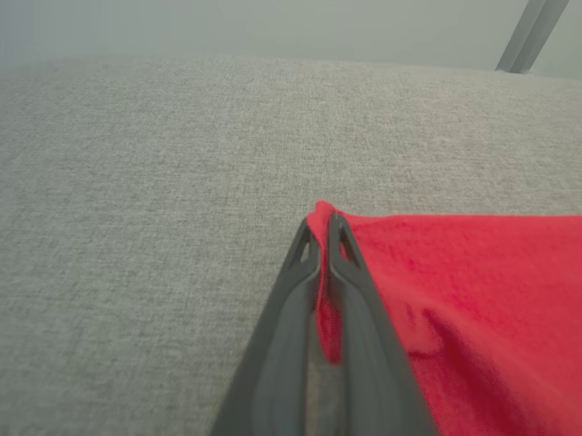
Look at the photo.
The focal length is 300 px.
Which has the lower depth value, the spot at (165,346) or the spot at (167,59)? Answer in JSON. Answer: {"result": "spot at (165,346)"}
the spot at (72,206) further than 29 cm from cam
Answer in JSON. Answer: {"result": false}
what is distance of the spot at (152,270) to the camera
Answer in centimetres. Answer in JSON. Answer: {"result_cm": 10.9}
Nearer to camera: the spot at (388,33), or the spot at (271,106)? Answer in JSON. Answer: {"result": "spot at (271,106)"}
